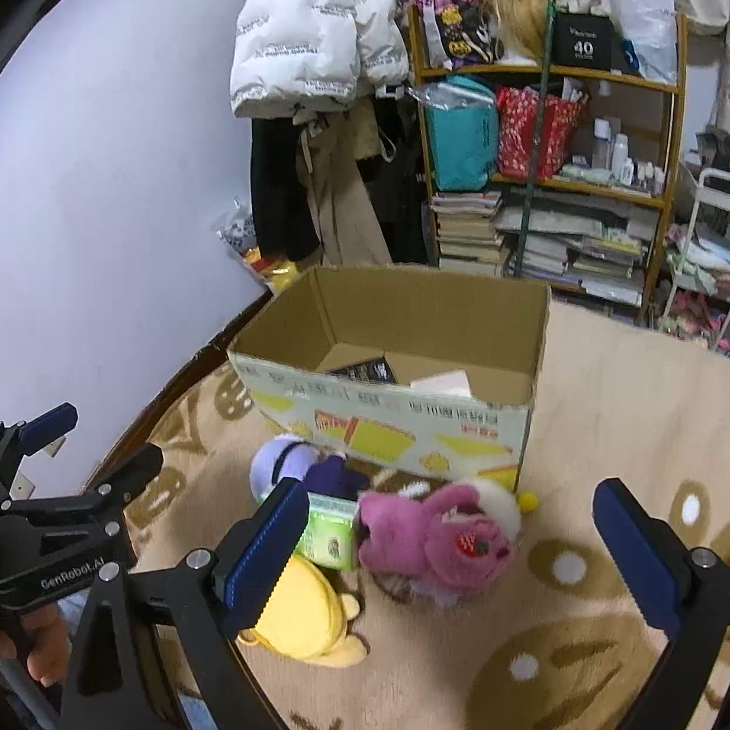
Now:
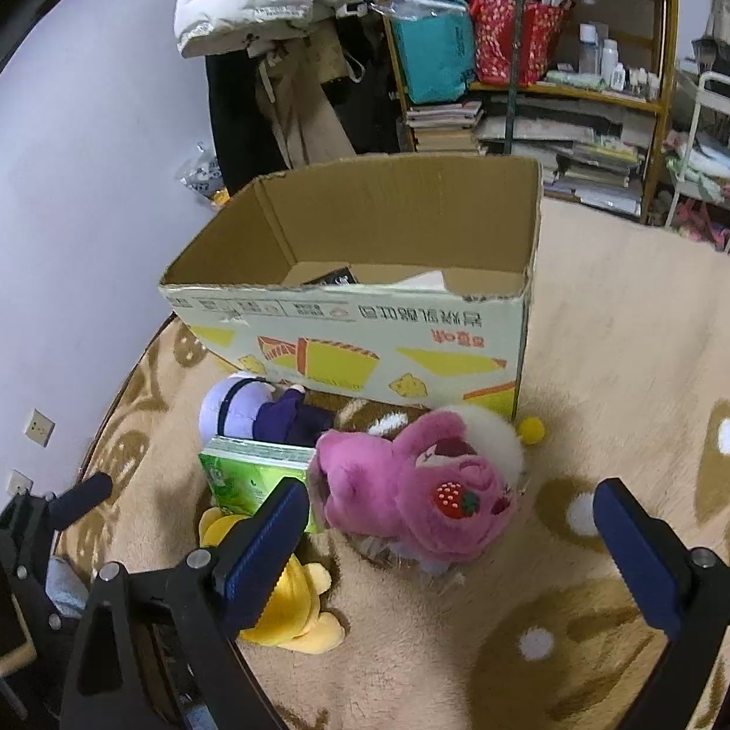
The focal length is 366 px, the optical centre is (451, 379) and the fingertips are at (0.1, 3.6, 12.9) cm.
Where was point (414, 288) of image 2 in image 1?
[452, 393]
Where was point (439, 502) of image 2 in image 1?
[460, 545]
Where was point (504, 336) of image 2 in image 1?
[513, 432]
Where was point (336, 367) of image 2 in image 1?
[378, 442]
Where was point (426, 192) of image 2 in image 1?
[455, 304]
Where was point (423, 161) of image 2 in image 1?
[455, 278]
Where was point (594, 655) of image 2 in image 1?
[571, 679]
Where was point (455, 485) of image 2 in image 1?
[472, 533]
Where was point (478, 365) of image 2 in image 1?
[491, 450]
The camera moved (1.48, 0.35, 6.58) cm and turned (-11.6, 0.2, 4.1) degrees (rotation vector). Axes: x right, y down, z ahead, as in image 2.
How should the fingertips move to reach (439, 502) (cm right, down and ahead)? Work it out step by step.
In image 1: (460, 545)
Lens distortion: too large to triangulate
Depth by eye ≈ 14.7 cm
Right of the camera ≈ -0.5 cm
Down from the camera ≈ 5.1 cm
From the fingertips = (right, down, depth) − fingertips = (-0.5, 5.1, 14.7) − (0.1, 3.6, 12.9) = (-0.6, 1.5, 1.8) cm
Between the fingers? no
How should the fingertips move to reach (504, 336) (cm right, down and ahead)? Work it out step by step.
In image 1: (513, 432)
Lens distortion: too large to triangulate
Depth by eye ≈ 16.2 cm
Right of the camera = (x − centre x) × depth ÷ focal length = (504 − 451) × 16.2 ÷ 366 = 2.3 cm
Down from the camera = (y − centre y) × depth ÷ focal length = (336 − 379) × 16.2 ÷ 366 = -1.9 cm
From the fingertips = (right, down, depth) − fingertips = (2.3, -1.9, 16.2) − (0.1, 3.6, 12.9) = (2.2, -5.5, 3.3) cm
Between the fingers? no
